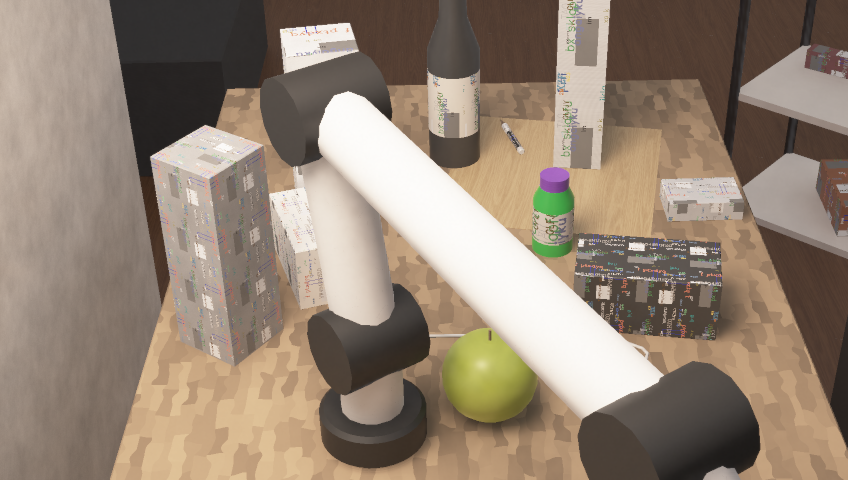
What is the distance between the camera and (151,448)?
1085 millimetres

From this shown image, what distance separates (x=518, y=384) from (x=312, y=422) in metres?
0.187

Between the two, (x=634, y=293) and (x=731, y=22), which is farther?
(x=731, y=22)

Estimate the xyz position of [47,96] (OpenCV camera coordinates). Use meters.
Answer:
(-0.403, -0.154, 1.352)

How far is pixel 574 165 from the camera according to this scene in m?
1.464

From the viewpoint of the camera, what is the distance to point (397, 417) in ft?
3.470

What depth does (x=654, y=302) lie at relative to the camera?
1177 mm

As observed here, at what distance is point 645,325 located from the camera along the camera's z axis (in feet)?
3.915

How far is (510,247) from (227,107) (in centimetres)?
88.9

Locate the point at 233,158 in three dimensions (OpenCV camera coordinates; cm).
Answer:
(-16.5, -7.0, 109.0)

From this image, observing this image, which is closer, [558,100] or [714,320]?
[714,320]

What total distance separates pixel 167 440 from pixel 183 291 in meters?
0.146

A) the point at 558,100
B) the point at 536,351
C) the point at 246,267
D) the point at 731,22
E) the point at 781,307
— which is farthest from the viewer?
the point at 731,22

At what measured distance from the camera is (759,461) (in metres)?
1.053

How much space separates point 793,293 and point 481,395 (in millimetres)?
1544

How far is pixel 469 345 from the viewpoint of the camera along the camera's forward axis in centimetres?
107.4

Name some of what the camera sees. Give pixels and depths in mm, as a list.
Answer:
- box (651,284): 1167 mm

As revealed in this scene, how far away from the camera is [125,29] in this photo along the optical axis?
2.875m
